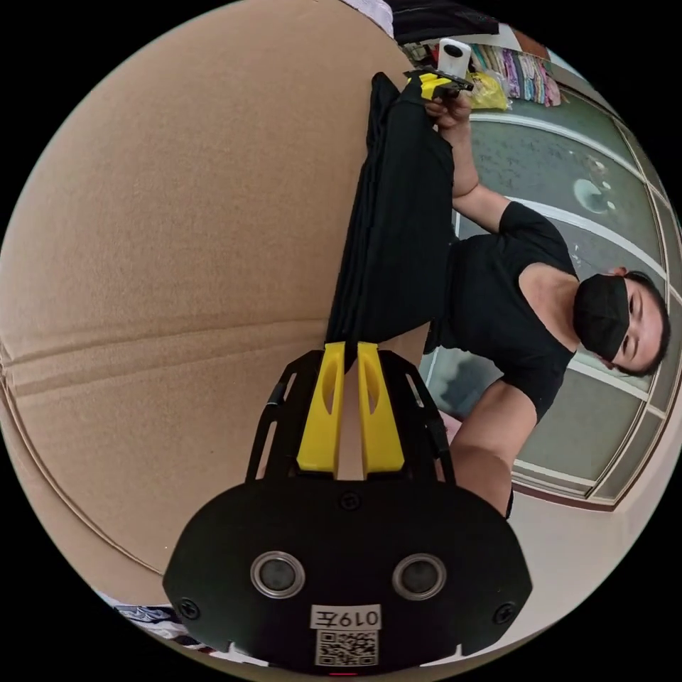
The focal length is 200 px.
Work out whether point (252,214) or point (472,256) is the more distant one.
point (472,256)
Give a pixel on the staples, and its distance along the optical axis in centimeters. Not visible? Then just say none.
none
Is point (325,280) nearer to the camera than point (454,298), or the other way round?
point (325,280)
Estimate the distance between the camera and the big brown cardboard sheet @ (178,249). Not visible? Then just say none.
about 10.9 cm
